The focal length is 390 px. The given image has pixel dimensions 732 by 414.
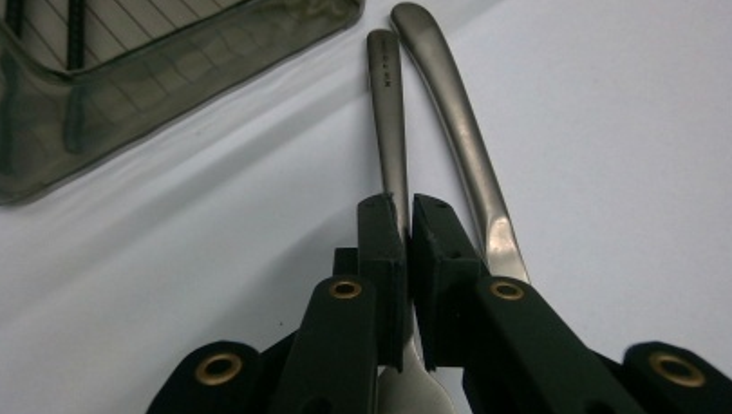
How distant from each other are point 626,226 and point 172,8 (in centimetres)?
19.4

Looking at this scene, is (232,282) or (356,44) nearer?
(232,282)

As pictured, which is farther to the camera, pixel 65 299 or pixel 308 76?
pixel 308 76

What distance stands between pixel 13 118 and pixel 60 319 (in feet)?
0.178

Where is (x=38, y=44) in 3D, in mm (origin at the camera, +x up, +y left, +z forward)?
(61, 122, 145)

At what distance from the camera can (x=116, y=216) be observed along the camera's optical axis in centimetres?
12.1

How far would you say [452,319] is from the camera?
79 millimetres

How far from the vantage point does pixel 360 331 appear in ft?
0.200

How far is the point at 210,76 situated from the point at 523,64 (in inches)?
5.00

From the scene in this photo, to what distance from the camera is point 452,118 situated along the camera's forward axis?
0.146m

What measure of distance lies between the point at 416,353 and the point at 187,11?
0.515ft

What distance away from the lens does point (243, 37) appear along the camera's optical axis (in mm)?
131

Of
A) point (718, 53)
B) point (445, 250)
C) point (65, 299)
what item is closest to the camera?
point (445, 250)

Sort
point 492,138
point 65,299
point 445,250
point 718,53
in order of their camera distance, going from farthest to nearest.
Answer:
point 718,53 → point 492,138 → point 65,299 → point 445,250

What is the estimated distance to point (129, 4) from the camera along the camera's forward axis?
15.8cm

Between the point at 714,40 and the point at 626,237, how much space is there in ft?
0.428

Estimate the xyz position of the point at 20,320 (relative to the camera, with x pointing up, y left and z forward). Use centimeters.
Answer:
(-3.1, 9.3, 10.6)

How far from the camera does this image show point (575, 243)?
5.20 inches

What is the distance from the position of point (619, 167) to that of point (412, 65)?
89 mm

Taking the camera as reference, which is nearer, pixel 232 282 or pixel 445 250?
pixel 445 250

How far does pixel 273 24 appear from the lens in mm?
136

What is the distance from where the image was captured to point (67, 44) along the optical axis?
0.145m

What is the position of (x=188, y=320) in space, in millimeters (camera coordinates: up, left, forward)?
(-32, 50, 110)
